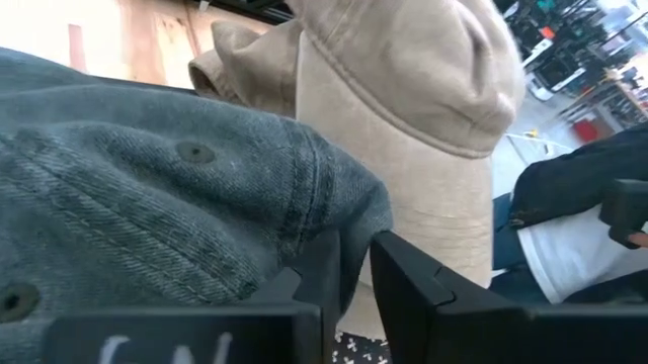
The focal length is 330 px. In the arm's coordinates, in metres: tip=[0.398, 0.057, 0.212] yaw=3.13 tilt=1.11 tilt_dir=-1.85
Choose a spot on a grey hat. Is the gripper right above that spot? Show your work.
Grey hat: pixel (172, 188)
Where the gripper would land: (348, 249)
Error right in the picture ≈ -0.060 m
Error up in the picture ≈ 0.012 m
Picture right, in the arm's axes = (cos(yaw), sin(yaw)) = (cos(3.13), sin(3.13)) = (-1.000, 0.012)
Picture up, in the arm's axes = (-sin(yaw), cos(yaw)) = (-0.012, -1.000)
Move = error right × picture right + error up × picture up = -0.060 × (-1.000, 0.012) + 0.012 × (-0.012, -1.000) = (0.060, -0.013) m
Target = tip + move = (0.398, 0.057) + (0.060, -0.013) = (0.458, 0.044) m
Distance to move = √(0.060² + (-0.013)²) = 0.061 m
Lined up (within 0.02 m)? 0.061 ≥ 0.02, so no
